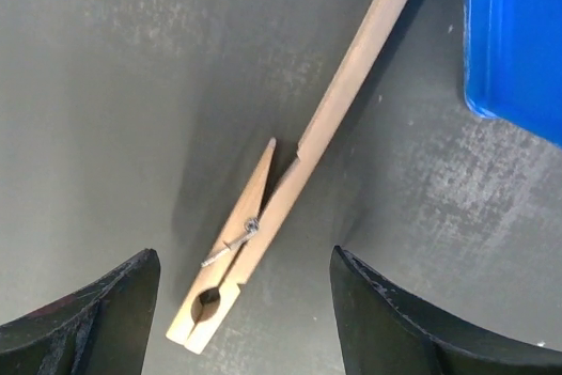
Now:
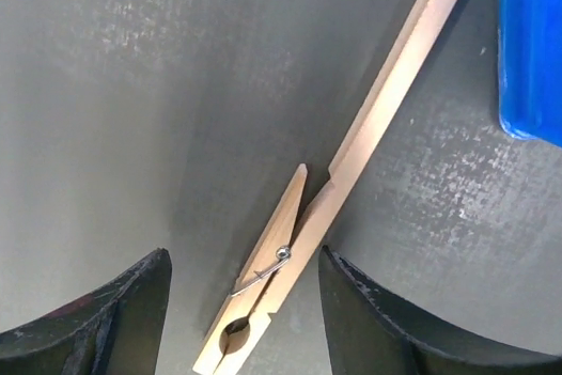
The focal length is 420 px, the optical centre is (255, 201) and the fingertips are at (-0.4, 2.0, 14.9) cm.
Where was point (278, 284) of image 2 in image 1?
[247, 256]
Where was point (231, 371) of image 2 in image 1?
[203, 339]
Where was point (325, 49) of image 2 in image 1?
[296, 25]
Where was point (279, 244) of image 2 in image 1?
[247, 215]
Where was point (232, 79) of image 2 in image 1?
[206, 53]
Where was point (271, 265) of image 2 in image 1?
[239, 236]
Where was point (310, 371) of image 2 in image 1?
[281, 344]
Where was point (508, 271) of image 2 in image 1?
[474, 251]
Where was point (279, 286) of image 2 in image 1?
[248, 258]
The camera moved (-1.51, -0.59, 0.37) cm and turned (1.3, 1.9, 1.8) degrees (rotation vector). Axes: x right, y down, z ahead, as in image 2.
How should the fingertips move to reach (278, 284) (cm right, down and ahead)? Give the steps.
Same point in image 1: (247, 256)
Lens distortion: small
Corrected for the turn = (247, 256) rotated by (-1.3, -1.9, -1.8) degrees = (235, 266)
Disparity in x = 235 - 278 = -43 px
Pixels from centre = 235 - 255 = -20 px
Depth = (focal length * move right - pixels from centre * move ahead) / disparity = (420 * (-1.51) - (-20) * 0.37) / (-43) = (-634.2 - (-7.4)) / (-43) = -626.8 / (-43) = 14.6 cm
Right of the camera = (x - centre x) * depth / focal length = (278 - 255) * 14.6 / 420 = 0.8 cm
Down from the camera = (y - centre y) * depth / focal length = (284 - 201) * 14.6 / 420 = 2.9 cm
Offset = (right, down, depth) - fingertips = (0.8, 2.9, 14.6) - (-0.4, 2.0, 14.9) = (1.2, 0.9, -0.3) cm
If I closed now, would that point be between the fingertips? yes
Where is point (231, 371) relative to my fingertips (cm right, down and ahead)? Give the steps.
Same point in image 1: (203, 339)
Lens distortion: small
Corrected for the turn = (203, 339) rotated by (-1.3, -1.9, -1.8) degrees = (193, 352)
Disparity in x = 193 - 231 = -38 px
Pixels from centre = 193 - 255 = -62 px
Depth = (focal length * move right - pixels from centre * move ahead) / disparity = (420 * (-1.51) - (-62) * 0.37) / (-38) = (-634.2 - (-22.94)) / (-38) = -611.26 / (-38) = 16.1 cm
Right of the camera = (x - centre x) * depth / focal length = (231 - 255) * 16.1 / 420 = -0.9 cm
Down from the camera = (y - centre y) * depth / focal length = (371 - 201) * 16.1 / 420 = 6.5 cm
Offset = (right, down, depth) - fingertips = (-0.9, 6.5, 16.1) - (-0.4, 2.0, 14.9) = (-0.5, 4.5, 1.2) cm
If I closed now, would that point be between the fingertips? no
